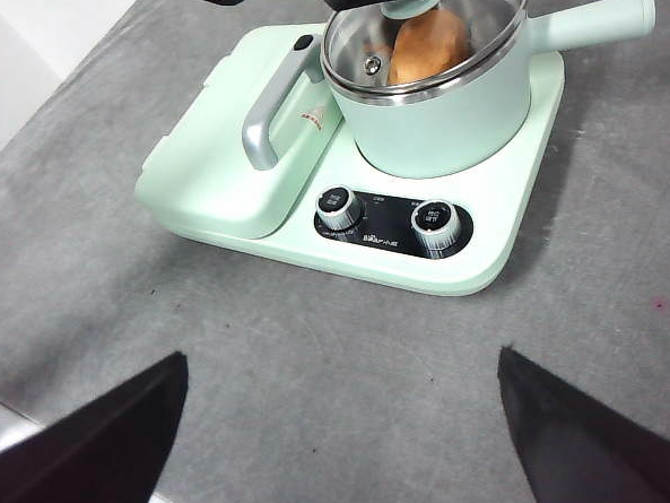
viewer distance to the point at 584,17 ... 14.1in
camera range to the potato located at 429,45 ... 14.6in
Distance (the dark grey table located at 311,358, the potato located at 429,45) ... 10.2in
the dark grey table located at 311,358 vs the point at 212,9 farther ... the point at 212,9
